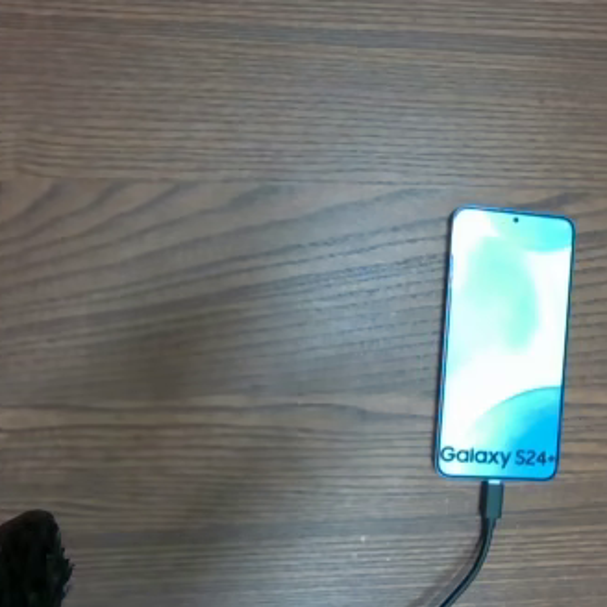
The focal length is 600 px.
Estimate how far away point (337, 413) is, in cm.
34.7
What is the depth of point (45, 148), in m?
0.324
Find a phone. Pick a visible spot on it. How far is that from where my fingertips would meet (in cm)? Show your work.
Where the fingertips would meet: pixel (352, 546), depth ≈ 9.5 cm
Phone: pixel (502, 369), depth ≈ 35.2 cm
Ahead = object depth - fingertip depth = 35.2 - 9.5 = 25.7 cm
Right of the fingertips ≈ 8.5 cm
Down from the fingertips ≈ -1.3 cm
Straight-line distance = √(ahead² + right² + down²) = √(25.7² + 8.5² + (-1.3)²) = 27.1 cm
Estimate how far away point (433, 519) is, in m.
0.355
